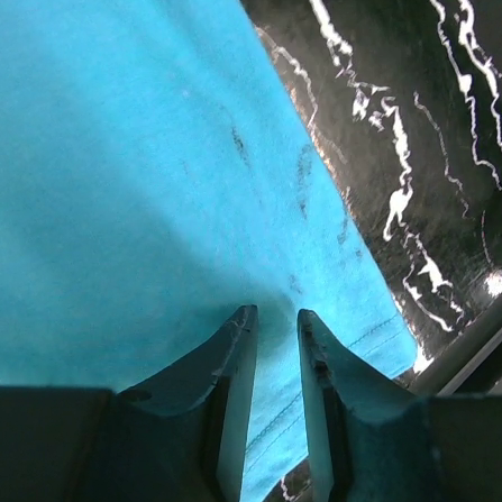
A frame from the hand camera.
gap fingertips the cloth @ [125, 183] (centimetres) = 6.5
